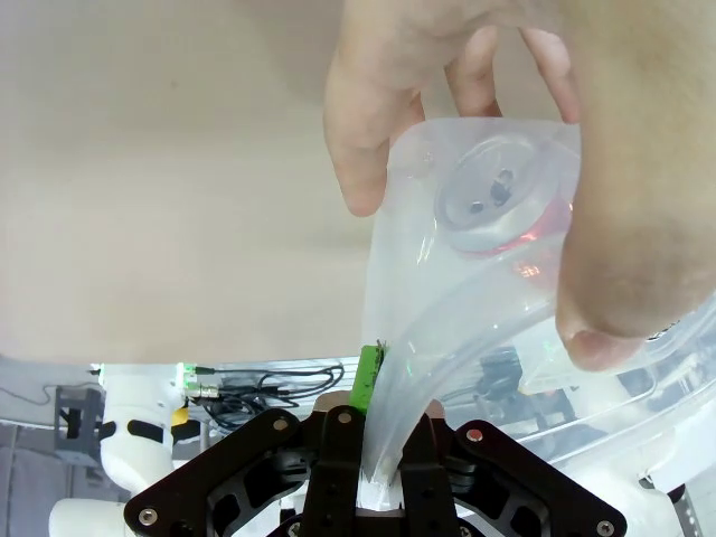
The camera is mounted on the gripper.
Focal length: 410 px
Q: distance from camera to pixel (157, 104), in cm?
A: 23.2cm
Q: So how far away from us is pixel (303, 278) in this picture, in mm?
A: 382mm
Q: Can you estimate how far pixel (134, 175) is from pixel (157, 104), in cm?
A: 6.2cm
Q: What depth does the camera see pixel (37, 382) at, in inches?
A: 76.7in
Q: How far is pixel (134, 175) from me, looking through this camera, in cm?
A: 26.6cm
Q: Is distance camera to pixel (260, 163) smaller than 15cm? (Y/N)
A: N
